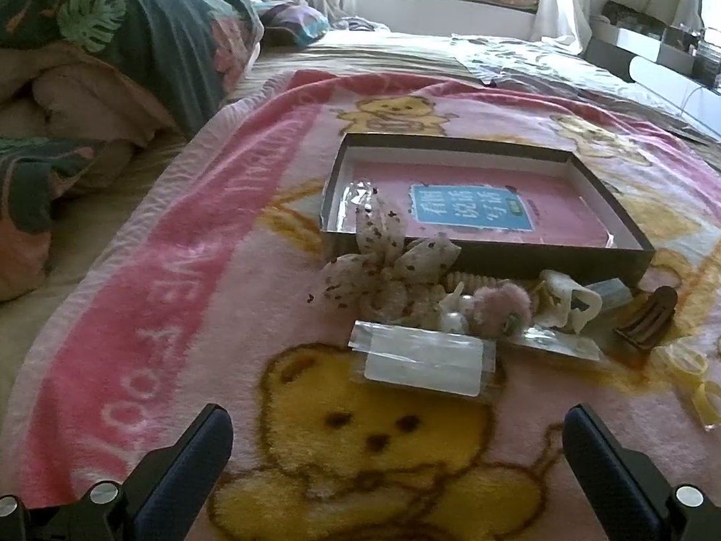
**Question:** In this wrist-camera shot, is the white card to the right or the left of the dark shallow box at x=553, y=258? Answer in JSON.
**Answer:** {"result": "left"}

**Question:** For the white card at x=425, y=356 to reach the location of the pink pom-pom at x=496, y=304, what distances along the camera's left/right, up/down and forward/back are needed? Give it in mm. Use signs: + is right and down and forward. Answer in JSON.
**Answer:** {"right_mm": 46, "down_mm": -31, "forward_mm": 8}

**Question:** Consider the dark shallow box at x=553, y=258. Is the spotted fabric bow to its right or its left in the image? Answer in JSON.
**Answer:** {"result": "left"}

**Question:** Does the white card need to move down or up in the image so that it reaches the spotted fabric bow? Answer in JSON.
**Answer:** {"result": "up"}

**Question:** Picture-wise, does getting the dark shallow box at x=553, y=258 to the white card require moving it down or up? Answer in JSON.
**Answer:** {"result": "down"}

